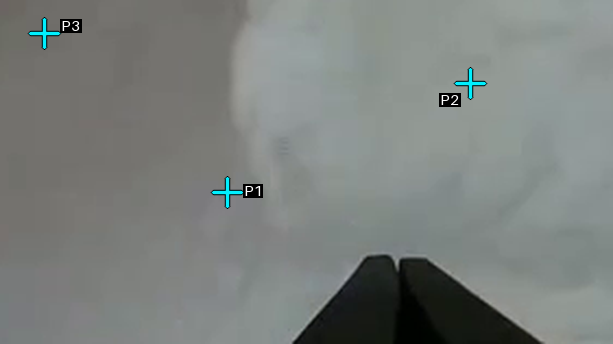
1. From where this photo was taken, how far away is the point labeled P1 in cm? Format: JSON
{"value_cm": 23.0}
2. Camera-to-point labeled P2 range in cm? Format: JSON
{"value_cm": 21.8}
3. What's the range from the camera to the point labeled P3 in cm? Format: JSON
{"value_cm": 26.9}
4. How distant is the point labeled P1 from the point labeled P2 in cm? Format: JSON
{"value_cm": 8.4}
